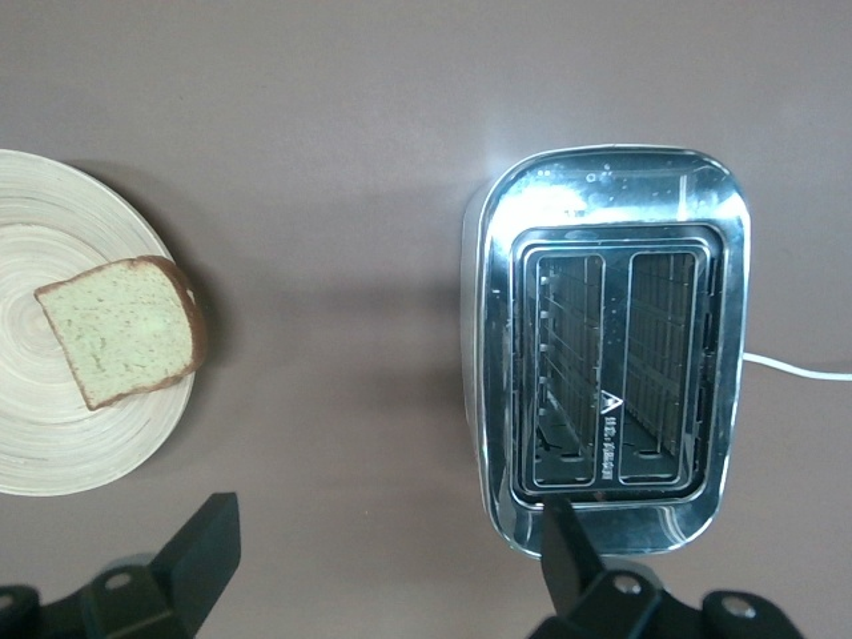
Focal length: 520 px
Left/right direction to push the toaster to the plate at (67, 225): left.
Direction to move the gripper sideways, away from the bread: right.
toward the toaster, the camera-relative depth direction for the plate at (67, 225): closer
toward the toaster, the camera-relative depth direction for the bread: closer
